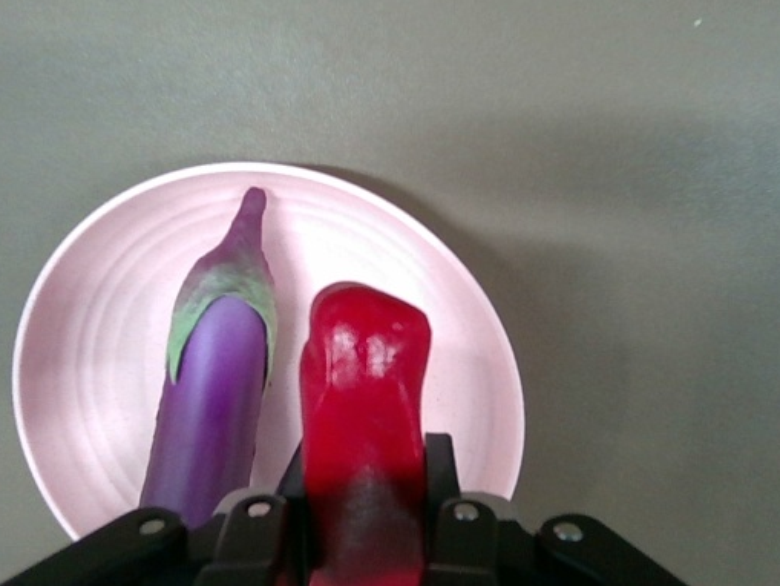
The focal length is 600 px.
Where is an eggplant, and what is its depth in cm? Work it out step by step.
Position in the image: (213, 396)
Edge pixels: (168, 347), (269, 364)
Size in pixels = √((269 - 168)² + (364 - 347)²) = 102 px
Real size ≈ 3.5 cm
Distance = focal length × real size / size in pixels = 600 × 3.5 / 102 = 20.6 cm
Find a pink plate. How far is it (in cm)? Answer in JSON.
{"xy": [88, 350], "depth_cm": 24.2}
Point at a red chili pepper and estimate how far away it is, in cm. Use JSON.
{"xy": [363, 427], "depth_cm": 11.7}
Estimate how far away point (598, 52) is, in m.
0.212
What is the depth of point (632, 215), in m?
0.222
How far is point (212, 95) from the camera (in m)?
0.225
